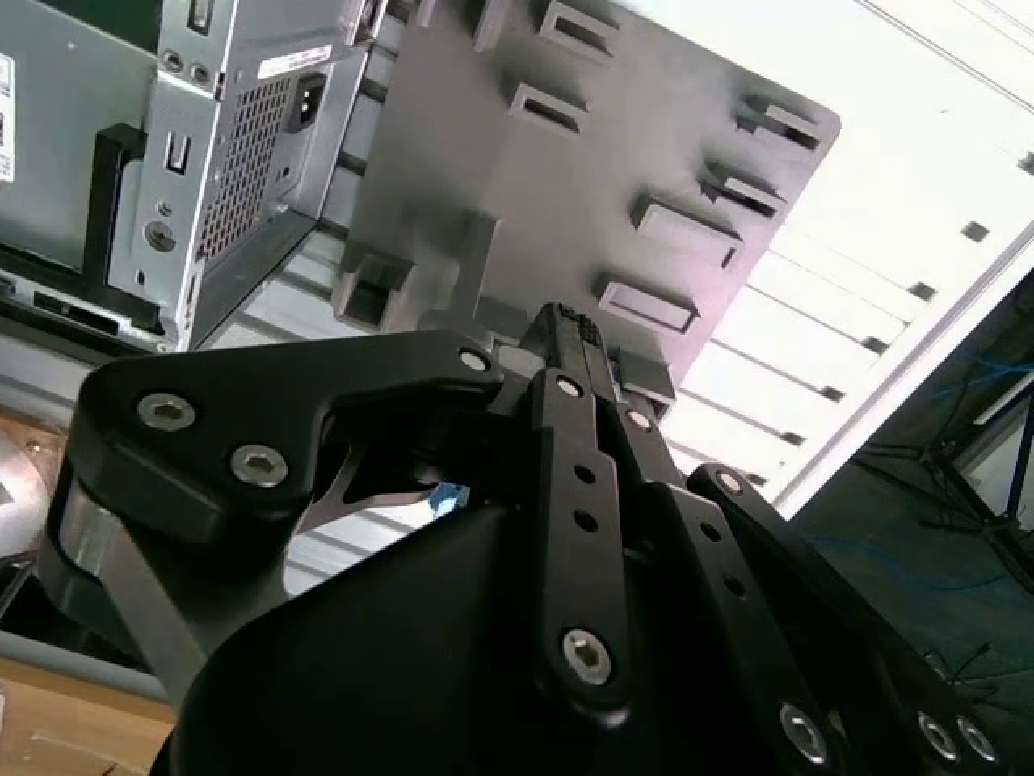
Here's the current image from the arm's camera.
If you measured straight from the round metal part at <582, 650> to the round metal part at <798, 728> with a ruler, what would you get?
Close to 2.4 cm.

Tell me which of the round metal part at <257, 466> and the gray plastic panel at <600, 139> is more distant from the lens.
My answer is the gray plastic panel.

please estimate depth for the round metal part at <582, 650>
The camera is 6.6 cm from the round metal part at <582, 650>.

